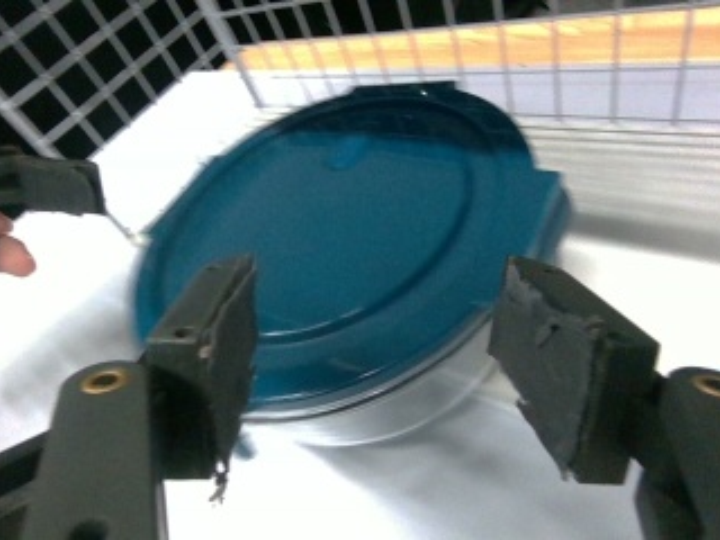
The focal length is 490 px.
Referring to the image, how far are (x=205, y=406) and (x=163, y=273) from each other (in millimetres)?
122

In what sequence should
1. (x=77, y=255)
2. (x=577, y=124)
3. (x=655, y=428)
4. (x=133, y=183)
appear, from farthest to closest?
(x=133, y=183) > (x=77, y=255) > (x=577, y=124) > (x=655, y=428)

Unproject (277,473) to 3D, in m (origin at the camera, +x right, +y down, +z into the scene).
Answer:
(-0.034, 0.084, 0.200)

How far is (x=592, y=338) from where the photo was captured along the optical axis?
7.0cm

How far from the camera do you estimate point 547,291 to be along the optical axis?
83mm

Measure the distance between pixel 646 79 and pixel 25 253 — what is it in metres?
0.331

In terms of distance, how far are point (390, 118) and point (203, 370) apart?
0.500ft

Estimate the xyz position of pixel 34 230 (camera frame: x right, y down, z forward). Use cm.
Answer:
(-30.0, -3.6, 42.9)

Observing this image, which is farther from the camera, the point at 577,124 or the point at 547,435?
the point at 577,124

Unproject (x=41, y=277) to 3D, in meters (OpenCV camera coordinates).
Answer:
(-0.253, 0.006, 0.371)

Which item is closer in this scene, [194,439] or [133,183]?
[194,439]

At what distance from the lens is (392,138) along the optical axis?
189 millimetres

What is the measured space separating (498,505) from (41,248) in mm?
409

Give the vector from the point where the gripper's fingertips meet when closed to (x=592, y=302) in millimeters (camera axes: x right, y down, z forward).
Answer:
(35, -1, -34)

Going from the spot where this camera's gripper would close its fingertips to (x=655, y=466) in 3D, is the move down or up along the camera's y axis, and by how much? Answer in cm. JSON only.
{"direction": "down", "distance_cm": 1.9}

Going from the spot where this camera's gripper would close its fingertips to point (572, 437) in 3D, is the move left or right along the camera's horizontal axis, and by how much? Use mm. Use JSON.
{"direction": "right", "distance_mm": 30}

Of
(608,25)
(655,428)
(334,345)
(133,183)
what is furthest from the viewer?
(133,183)

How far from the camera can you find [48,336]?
0.316 metres

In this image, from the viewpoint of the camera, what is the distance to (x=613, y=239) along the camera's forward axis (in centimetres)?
20.5

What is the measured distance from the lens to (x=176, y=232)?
0.191 meters

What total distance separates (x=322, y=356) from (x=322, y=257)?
1.49 inches

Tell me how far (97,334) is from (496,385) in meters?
0.246

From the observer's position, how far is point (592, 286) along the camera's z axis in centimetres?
19.4

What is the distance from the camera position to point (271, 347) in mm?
142

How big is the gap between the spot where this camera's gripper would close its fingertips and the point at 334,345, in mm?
29

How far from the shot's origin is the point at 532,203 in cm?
14.7

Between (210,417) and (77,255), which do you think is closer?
(210,417)
